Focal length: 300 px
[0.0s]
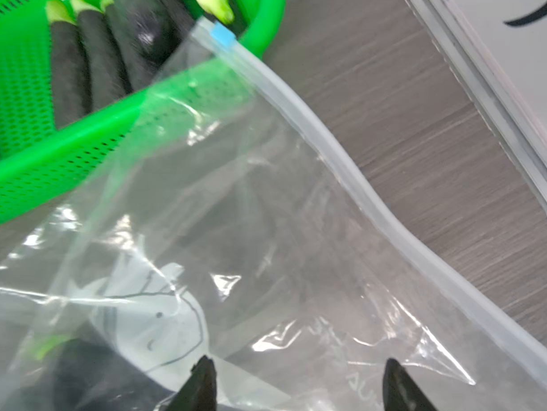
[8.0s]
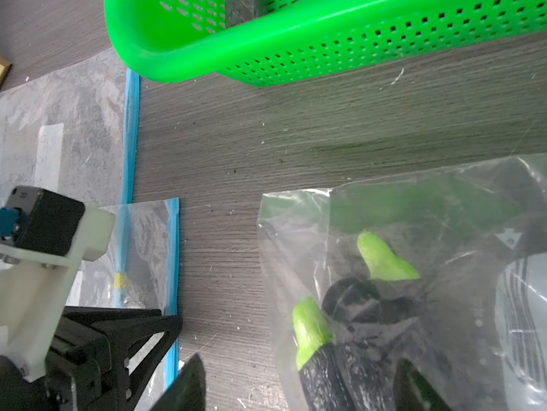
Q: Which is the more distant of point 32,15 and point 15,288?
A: I'd go with point 32,15.
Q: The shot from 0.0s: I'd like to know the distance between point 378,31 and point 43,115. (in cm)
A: About 33.3 centimetres, straight-line.
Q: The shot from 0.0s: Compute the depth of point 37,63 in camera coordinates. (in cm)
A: About 33.8 centimetres.
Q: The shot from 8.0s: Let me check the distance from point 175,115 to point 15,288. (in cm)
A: Looks like 18.0 centimetres.
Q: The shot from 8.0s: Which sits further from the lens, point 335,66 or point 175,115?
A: Point 175,115 sits farther back.
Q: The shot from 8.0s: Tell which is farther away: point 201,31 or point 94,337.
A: Probably point 201,31.
